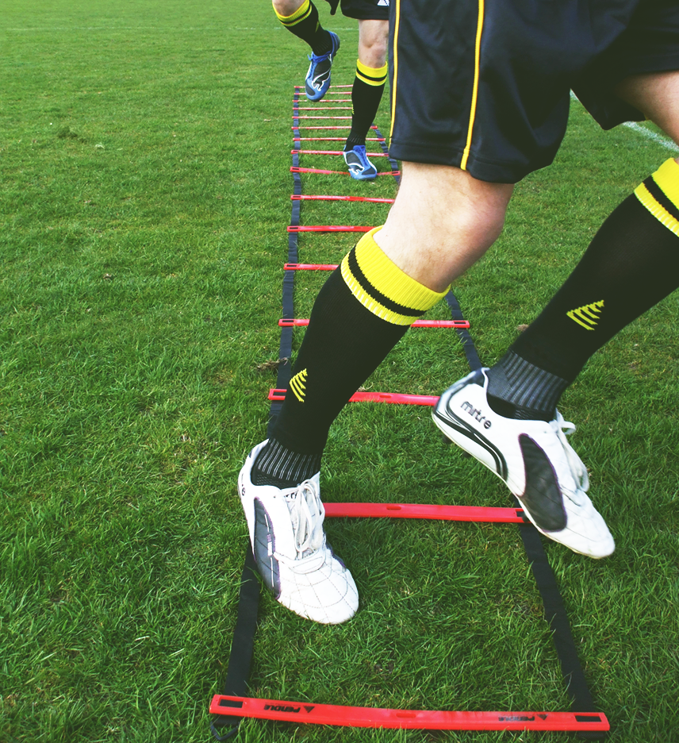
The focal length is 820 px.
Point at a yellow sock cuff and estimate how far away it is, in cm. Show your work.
Location: (385, 284)
Endpoints: (347, 253), (421, 315)
Span in the image = √((421 - 347)² + (315 - 253)²) = 97 px
Real span ≈ 11.6 cm
Depth = focal length · real span / span in the image = 820 · 11.6 / 97 = 98.1 cm
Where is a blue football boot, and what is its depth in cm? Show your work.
Location: (320, 71)
Endpoints: (309, 100), (335, 33)
Span in the image = √((335 - 309)² + (100 - 33)²) = 72 px
Real span ≈ 27.5 cm
Depth = focal length · real span / span in the image = 820 · 27.5 / 72 = 313.2 cm
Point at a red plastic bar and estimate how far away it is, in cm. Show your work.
Location: (406, 717)
Endpoints: (212, 707), (609, 726)
Span in the image = √((609 - 212)² + (726 - 707)²) = 397 px
Real span ≈ 47.1 cm
Depth = focal length · real span / span in the image = 820 · 47.1 / 397 = 97.3 cm
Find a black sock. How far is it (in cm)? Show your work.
Location: (347, 341)
Endpoints: (286, 448), (391, 262)
Span in the image = √((391 - 286)² + (448 - 262)²) = 214 px
Real span ≈ 26.4 cm
Depth = focal length · real span / span in the image = 820 · 26.4 / 214 = 101.2 cm
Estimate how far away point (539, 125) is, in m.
0.915
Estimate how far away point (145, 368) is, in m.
1.559
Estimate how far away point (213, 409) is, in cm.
145.6
